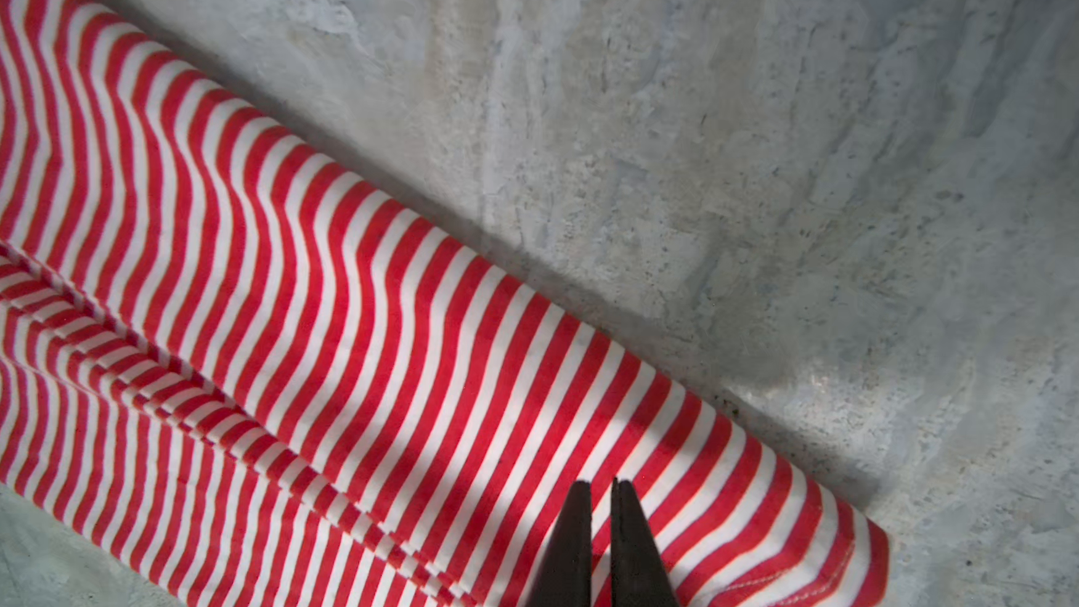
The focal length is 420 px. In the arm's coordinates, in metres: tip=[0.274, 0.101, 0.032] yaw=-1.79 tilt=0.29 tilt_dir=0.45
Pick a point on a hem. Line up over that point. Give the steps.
Hem: pixel (821, 580)
Going straight down, the gripper lands at: (601, 460)
Error right in the picture ≈ 0.056 m
Error up in the picture ≈ -0.021 m
Picture right, in the arm's axes = (cos(yaw), sin(yaw)) = (cos(-1.79), sin(-1.79)) = (-0.217, -0.976)
Picture up, in the arm's axes = (-sin(yaw), cos(yaw)) = (0.976, -0.217)
Move = error right × picture right + error up × picture up = 0.056 × (-0.217, -0.976) + (-0.021) × (0.976, -0.217) = (-0.033, -0.050) m
Goal = tip + move = (0.274, 0.101) + (-0.033, -0.050) = (0.241, 0.051) m
Distance to move = √((-0.033)² + (-0.050)²) = 0.060 m
Already lined up (within 0.02 m)? 0.060 ≥ 0.02, so no
